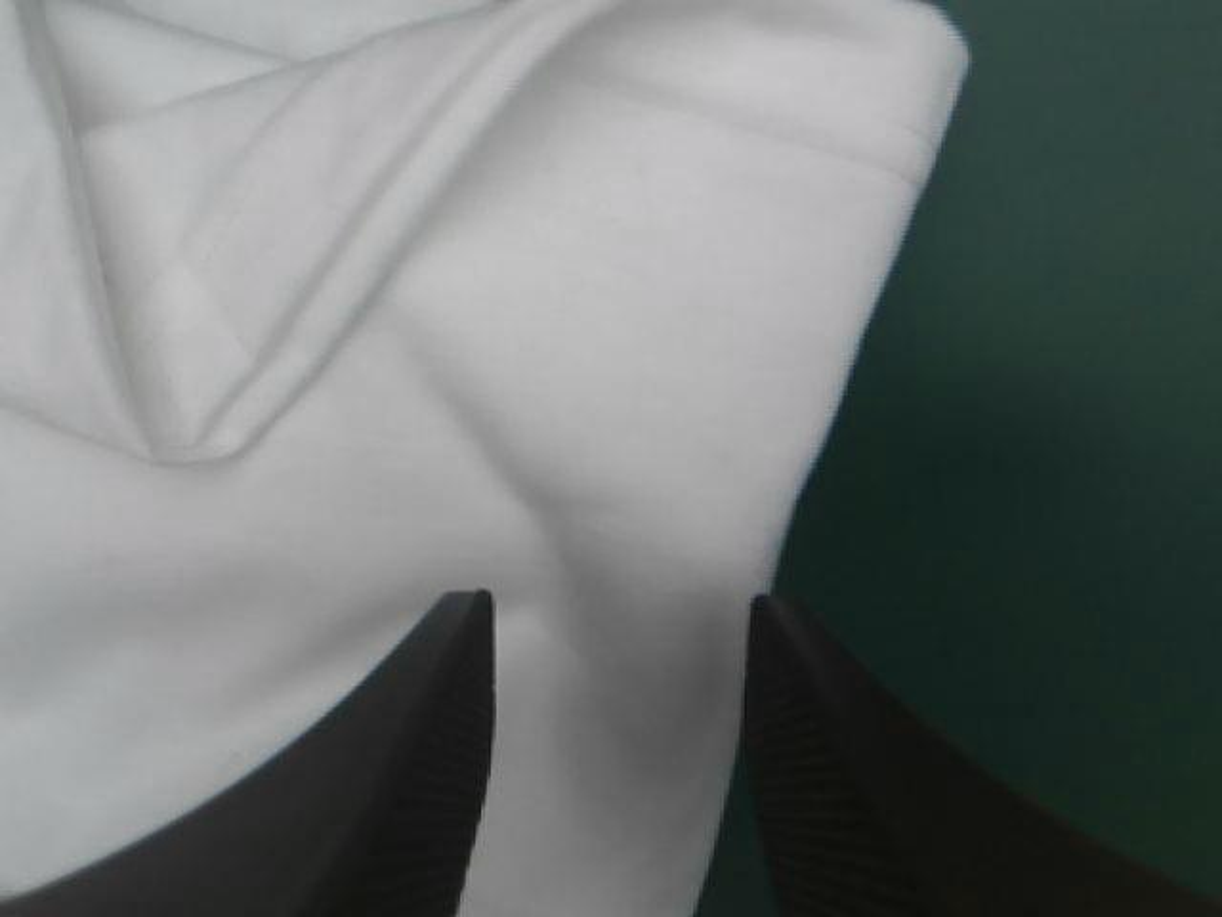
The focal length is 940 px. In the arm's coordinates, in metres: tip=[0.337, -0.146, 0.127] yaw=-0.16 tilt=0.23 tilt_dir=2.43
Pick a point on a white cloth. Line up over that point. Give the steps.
White cloth: pixel (478, 344)
Going straight down, the gripper lands at: (665, 542)
Offset right in the picture ≈ -0.036 m
Offset up in the picture ≈ 0.032 m
Picture right, in the arm's axes = (cos(yaw), sin(yaw)) = (cos(-0.16), sin(-0.16)) = (0.987, -0.159)
Picture up, in the arm's axes = (-sin(yaw), cos(yaw)) = (0.159, 0.987)
Move = offset right · picture right + offset up · picture up = -0.036 · (0.987, -0.159) + 0.032 · (0.159, 0.987) = (-0.030, 0.037) m
Target = tip + move = (0.337, -0.146) + (-0.030, 0.037) = (0.307, -0.109) m
Length of the move = √((-0.030)² + 0.037²) = 0.048 m
Already lined up (within 0.02 m)? 0.048 ≥ 0.02, so no
